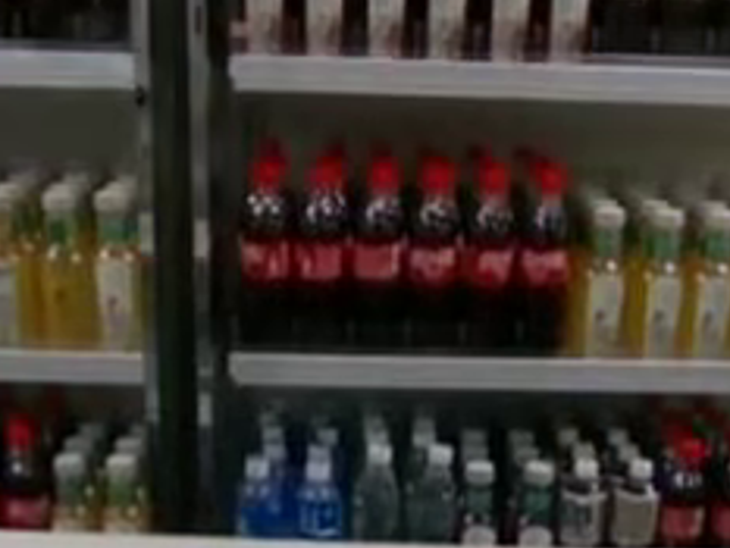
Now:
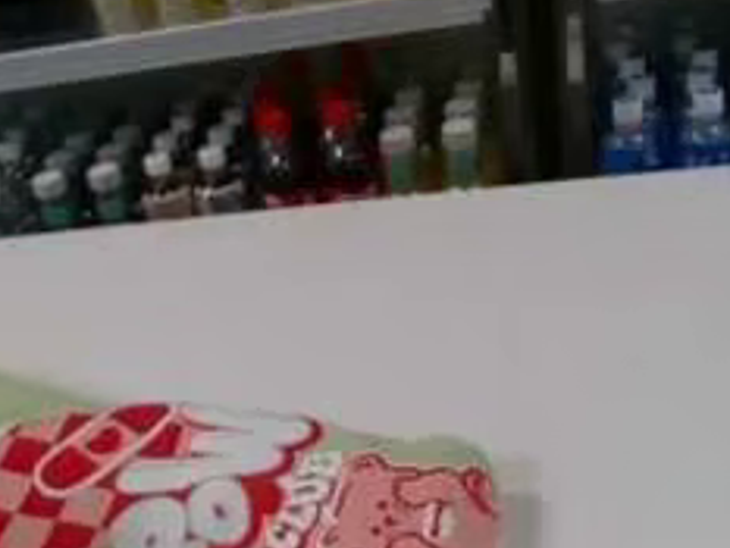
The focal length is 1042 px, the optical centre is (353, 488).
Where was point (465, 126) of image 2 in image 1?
[127, 460]
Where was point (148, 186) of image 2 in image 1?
out of view
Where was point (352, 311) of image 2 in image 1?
out of view
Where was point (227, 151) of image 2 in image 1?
out of view
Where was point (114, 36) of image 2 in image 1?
out of view
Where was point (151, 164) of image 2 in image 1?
out of view
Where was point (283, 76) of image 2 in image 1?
out of view
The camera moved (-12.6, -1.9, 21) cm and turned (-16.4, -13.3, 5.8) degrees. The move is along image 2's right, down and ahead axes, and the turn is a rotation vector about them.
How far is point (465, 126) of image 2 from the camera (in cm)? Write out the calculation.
Match in image 1: (127, 460)
Lens distortion: small
Corrected for the turn = (127, 460) rotated by (16.4, 13.3, -5.8) degrees = (352, 166)
Disparity in x = 352 - 465 = -113 px
Pixels from centre = 352 - 353 = -1 px
Depth = (focal length · move right - pixels from centre · move ahead) / disparity = (1042 · (-12.6) - (-1) · 21) / (-113) = (-13129.2 - (-21)) / (-113) = -13108.2 / (-113) = 116.0 cm
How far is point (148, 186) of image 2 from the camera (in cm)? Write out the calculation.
Match in image 1: out of view, so can't triangulate
Estimated depth ≈ 124.7 cm
